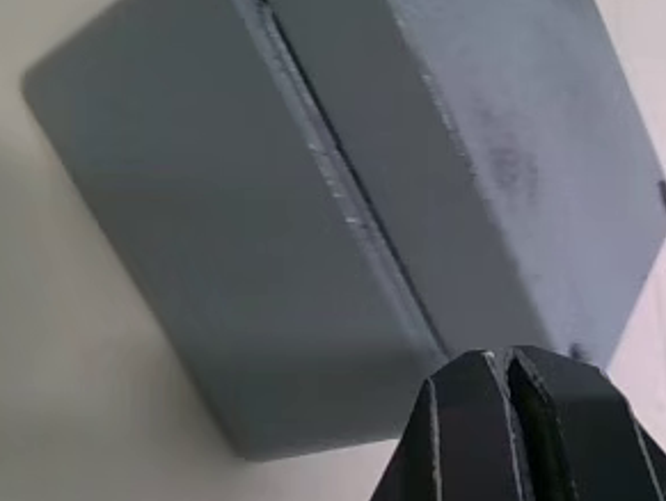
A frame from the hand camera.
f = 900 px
**Question:** From where the camera is, is the lid seen at 472,97 the more distant one compared to point 607,223? True or false?
**Answer:** false

**Question:** Is point 275,140 more distant from the camera than 5 cm? True or false?
**Answer:** true

**Question:** How far away from the viewer does the box wall seen at 207,234 sit? No need to be exact.
**Answer:** approximately 11 cm

**Question:** Find the depth of point 239,223. No need to be exact.
**Answer:** approximately 11 cm

**Question:** How far does the box wall seen at 207,234 sit from the lid seen at 472,97? No need to be exact.
**Answer:** approximately 4 cm

**Question:** What is the Euclidean distance between point 122,492 and point 275,140? No need to be exact.
**Answer:** approximately 5 cm

**Question:** How far from the camera would you say point 213,67 is? No need to be exact.
**Answer:** approximately 11 cm

**Question:** From this vantage point, how far off is point 122,492? No need to be exact.
**Answer:** approximately 11 cm

